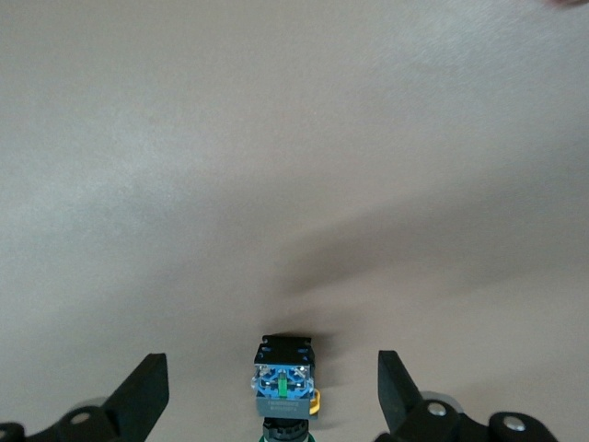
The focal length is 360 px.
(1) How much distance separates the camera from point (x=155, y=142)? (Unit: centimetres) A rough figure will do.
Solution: About 20 cm
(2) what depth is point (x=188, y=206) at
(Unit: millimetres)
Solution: About 211 mm
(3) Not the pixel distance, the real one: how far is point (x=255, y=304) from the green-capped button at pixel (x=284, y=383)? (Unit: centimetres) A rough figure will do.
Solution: About 5 cm
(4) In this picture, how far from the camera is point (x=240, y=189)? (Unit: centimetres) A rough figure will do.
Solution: About 21 cm
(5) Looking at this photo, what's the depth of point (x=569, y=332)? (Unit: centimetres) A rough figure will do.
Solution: About 21 cm
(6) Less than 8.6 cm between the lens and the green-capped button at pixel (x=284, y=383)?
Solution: No
